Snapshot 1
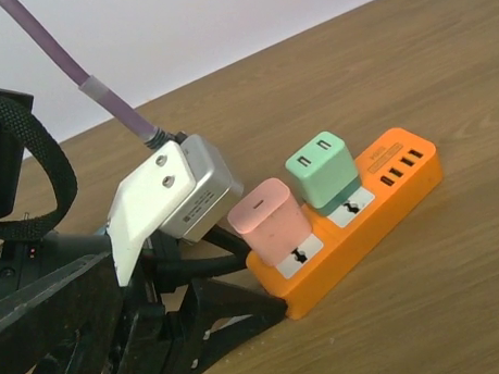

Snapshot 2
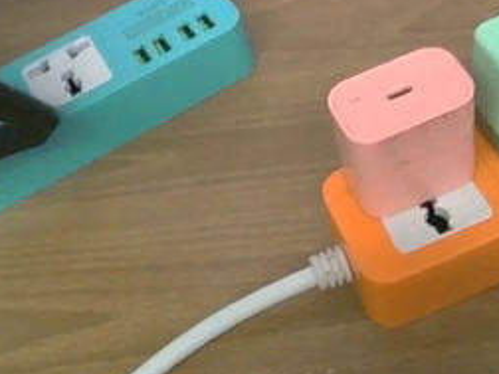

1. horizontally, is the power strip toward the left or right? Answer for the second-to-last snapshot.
Right.
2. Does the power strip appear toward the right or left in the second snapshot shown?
Left.
